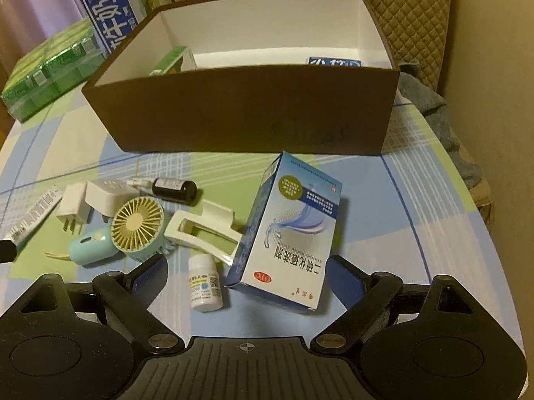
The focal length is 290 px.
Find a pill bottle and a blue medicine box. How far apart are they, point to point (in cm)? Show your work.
Pill bottle: at (203, 285), depth ≈ 23.1 cm
Blue medicine box: at (289, 230), depth ≈ 21.4 cm
Difference across the image ≈ 8.5 cm
Depth difference = 23.1 - 21.4 = 1.7 cm
Total distance = √(difference across the image² + depth difference²) = √(8.5² + 1.7²) = 8.7 cm
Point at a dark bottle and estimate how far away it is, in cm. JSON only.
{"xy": [175, 190], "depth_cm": 29.7}
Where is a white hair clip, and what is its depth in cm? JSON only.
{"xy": [201, 227], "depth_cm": 26.9}
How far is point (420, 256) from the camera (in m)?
0.229
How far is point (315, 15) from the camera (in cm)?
38.8
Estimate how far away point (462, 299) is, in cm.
6.4
